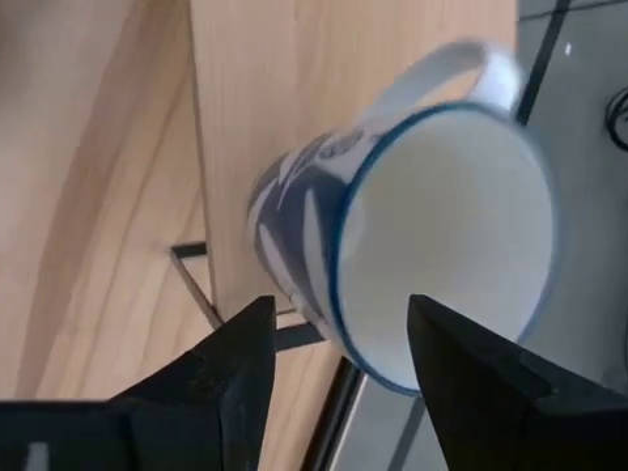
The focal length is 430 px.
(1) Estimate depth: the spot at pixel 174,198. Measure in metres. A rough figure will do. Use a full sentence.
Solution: The spot at pixel 174,198 lies at roughly 0.3 meters from the camera.
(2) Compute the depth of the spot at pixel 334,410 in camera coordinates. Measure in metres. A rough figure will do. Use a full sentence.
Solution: The distance between the lens and the spot at pixel 334,410 is 0.4 meters.
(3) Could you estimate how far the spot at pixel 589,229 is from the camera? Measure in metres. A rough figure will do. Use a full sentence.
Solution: Looking through the camera, the spot at pixel 589,229 is about 1.9 meters away.
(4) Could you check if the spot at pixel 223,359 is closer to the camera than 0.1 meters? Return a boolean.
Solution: True
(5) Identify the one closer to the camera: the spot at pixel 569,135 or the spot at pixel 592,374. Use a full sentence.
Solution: Of the spot at pixel 569,135 and the spot at pixel 592,374, the lower depth value goes to the spot at pixel 569,135.
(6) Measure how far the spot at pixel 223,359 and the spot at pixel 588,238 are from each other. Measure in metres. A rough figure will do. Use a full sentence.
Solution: The distance from the spot at pixel 223,359 to the spot at pixel 588,238 is 2.2 meters.
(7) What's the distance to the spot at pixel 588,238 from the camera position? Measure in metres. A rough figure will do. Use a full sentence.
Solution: The spot at pixel 588,238 lies at roughly 1.9 meters from the camera.
